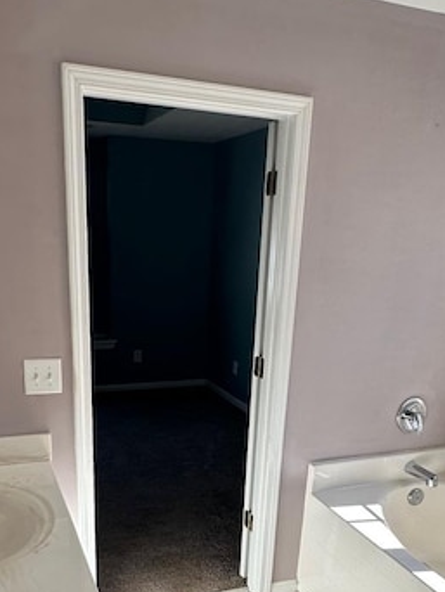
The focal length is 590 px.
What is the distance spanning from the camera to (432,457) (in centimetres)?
270

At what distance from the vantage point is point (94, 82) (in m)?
1.98

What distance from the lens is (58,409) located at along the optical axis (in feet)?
6.60

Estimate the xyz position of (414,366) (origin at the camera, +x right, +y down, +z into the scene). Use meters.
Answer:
(0.85, 0.35, 2.63)

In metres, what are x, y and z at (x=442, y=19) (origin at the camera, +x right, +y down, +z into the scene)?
(0.80, -0.95, 2.47)

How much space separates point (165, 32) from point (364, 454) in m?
1.79

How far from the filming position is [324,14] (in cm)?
228

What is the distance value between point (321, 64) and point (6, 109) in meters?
1.09

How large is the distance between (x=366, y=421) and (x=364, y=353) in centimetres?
31

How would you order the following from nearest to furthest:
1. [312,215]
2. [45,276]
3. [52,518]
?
[52,518]
[45,276]
[312,215]

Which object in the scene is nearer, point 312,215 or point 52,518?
point 52,518

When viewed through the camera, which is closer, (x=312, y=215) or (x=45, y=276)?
(x=45, y=276)

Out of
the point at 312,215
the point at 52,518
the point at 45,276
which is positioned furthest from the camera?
the point at 312,215

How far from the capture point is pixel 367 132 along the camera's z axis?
2393mm

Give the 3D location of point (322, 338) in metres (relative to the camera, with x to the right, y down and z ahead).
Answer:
(0.40, 0.20, 2.42)

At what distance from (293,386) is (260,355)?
0.19m

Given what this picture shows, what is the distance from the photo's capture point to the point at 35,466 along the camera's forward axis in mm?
1897

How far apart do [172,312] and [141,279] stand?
1.40ft

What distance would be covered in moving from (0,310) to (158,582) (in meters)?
1.45

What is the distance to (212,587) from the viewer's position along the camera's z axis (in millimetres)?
2478

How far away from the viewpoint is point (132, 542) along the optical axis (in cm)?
282

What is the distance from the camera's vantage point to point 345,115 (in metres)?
2.35
